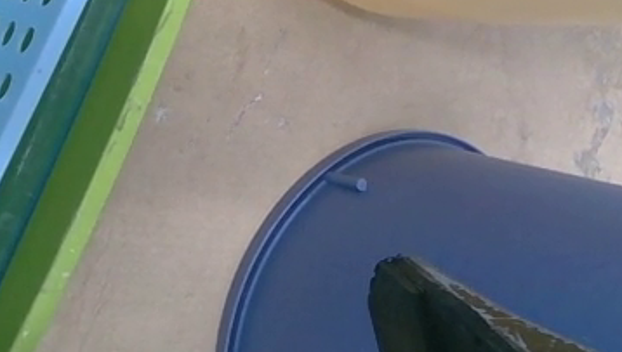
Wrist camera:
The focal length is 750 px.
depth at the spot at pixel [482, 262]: 0.324 meters
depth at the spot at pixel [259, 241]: 0.387 meters
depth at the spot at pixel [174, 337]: 0.368 meters
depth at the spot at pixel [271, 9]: 0.374 meters
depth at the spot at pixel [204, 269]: 0.372 meters
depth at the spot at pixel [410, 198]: 0.373 meters
